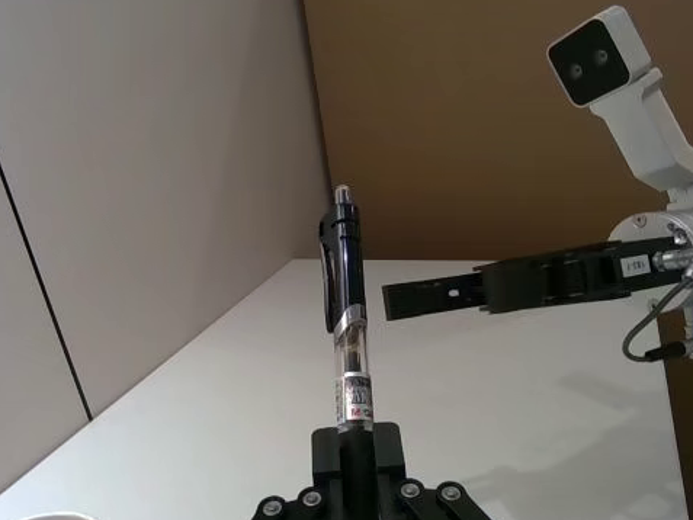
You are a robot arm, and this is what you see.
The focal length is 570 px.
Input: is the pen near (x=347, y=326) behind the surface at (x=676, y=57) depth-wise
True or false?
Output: false
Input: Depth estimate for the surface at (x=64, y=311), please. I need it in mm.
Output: 550 mm
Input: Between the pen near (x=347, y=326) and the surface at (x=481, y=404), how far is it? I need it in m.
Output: 0.376 m
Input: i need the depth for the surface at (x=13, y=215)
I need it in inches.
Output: 19.6 in
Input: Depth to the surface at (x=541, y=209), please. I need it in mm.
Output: 844 mm
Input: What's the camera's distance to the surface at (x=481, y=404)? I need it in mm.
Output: 529 mm
